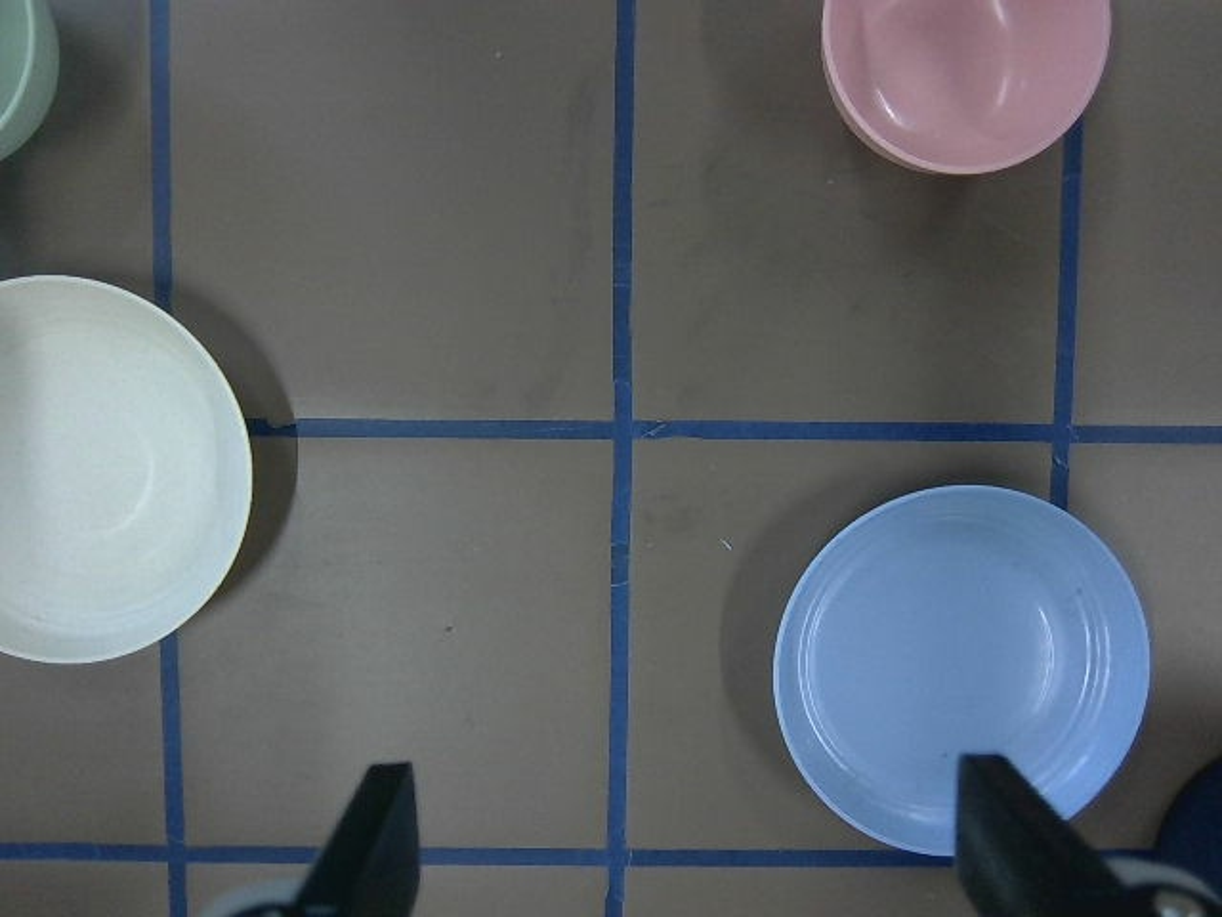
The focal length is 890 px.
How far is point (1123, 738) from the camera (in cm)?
46.9
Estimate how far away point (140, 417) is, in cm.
46.8
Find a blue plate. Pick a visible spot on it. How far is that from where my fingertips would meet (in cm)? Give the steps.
Where the fingertips would meet: pixel (680, 778), depth ~ 16.0 cm
Blue plate: pixel (965, 619), depth ~ 48.5 cm
Forward = object depth - fingertip depth = 48.5 - 16.0 = 32.5 cm
Right of the fingertips ~ 17.9 cm
Down from the fingertips ~ 3.0 cm
Total distance = sqrt(forward**2 + right**2 + down**2) = sqrt(32.5**2 + 17.9**2 + 3.0**2) = 37.2 cm
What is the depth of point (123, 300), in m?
0.44
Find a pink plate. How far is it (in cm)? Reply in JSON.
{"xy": [957, 86], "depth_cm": 46.1}
